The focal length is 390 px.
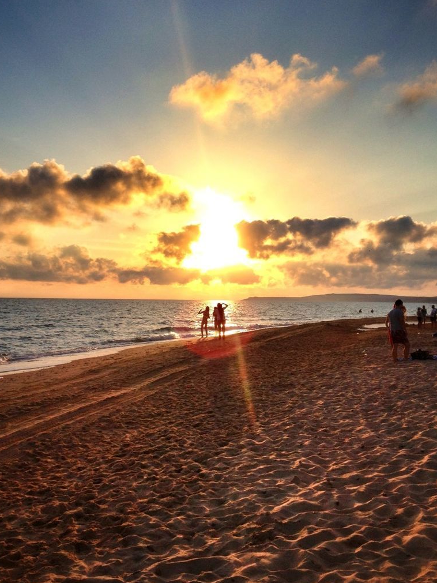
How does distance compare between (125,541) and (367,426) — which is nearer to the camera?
(125,541)

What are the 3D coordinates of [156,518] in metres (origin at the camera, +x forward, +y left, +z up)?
(5.32, 0.86, -3.18)

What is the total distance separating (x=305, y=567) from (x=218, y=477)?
2.59m

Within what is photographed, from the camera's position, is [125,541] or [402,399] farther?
[402,399]

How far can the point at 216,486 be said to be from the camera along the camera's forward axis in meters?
6.11

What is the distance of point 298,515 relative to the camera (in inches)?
198

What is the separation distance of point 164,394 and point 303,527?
8.93 meters

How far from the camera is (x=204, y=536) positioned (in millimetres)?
4806

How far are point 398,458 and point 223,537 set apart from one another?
134 inches

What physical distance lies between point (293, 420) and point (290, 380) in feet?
15.9

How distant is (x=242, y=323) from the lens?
58.0 metres

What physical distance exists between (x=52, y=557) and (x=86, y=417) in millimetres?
6420

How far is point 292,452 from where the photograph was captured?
7.19 m

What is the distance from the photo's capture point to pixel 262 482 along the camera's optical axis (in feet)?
19.9

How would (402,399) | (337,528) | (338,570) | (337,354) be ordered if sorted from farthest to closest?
1. (337,354)
2. (402,399)
3. (337,528)
4. (338,570)

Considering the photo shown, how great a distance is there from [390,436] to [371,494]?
232 cm

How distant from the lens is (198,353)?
22962mm

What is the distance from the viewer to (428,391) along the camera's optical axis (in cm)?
1030

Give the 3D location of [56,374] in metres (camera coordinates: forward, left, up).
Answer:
(18.13, 7.54, -3.95)

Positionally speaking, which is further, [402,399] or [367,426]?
[402,399]

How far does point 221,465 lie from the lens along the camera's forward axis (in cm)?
694

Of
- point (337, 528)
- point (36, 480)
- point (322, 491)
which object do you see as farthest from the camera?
point (36, 480)

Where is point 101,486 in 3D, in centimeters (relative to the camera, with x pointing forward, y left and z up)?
(646, 196, -330)
